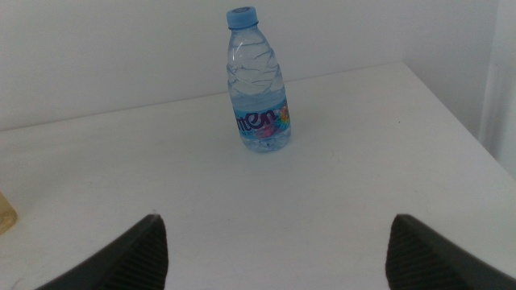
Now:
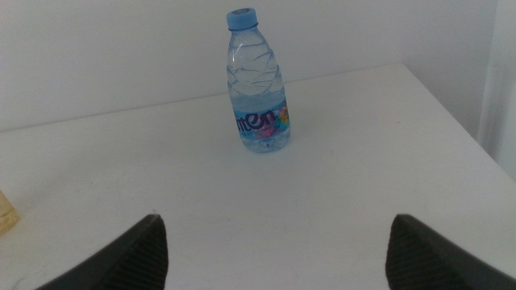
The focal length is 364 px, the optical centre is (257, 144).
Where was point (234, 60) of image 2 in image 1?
[234, 59]
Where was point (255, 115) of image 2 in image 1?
[255, 115]
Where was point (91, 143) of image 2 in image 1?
[91, 143]
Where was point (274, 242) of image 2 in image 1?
[274, 242]
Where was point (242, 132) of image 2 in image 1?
[242, 131]
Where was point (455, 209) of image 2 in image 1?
[457, 209]
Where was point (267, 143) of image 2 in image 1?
[267, 143]
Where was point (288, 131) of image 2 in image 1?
[288, 131]
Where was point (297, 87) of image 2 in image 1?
[298, 86]
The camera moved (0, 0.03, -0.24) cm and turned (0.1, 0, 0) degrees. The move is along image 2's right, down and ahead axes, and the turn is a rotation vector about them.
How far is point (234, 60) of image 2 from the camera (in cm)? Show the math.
In image 1: (234, 59)
Lens distortion: small
With the camera's turn undone = (234, 59) rotated by (-0.1, 0, 0) degrees = (234, 60)
Disparity in x = 234 − 234 = 0 px, too small to triangulate
Estimated depth ≈ 40.4 cm
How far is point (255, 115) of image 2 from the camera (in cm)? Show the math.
In image 1: (255, 115)
Lens distortion: small
With the camera's turn undone = (255, 115) rotated by (-0.1, 0, 0) degrees = (255, 116)
Disparity in y = 116 − 115 = 1 px, too small to triangulate
Estimated depth ≈ 42.3 cm
